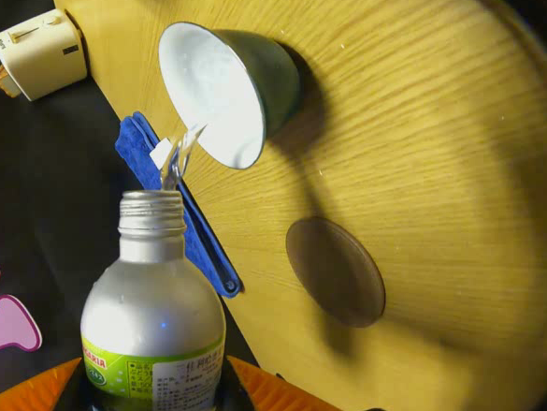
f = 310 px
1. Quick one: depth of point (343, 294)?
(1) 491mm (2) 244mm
2
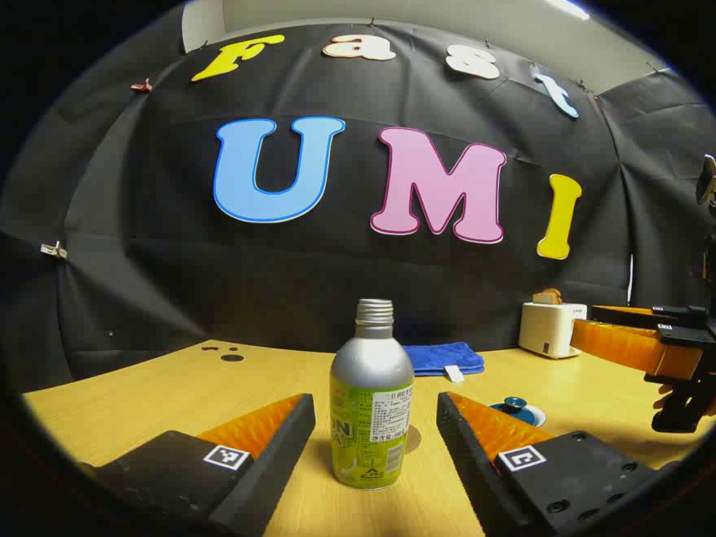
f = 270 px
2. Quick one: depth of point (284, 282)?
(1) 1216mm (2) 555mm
2
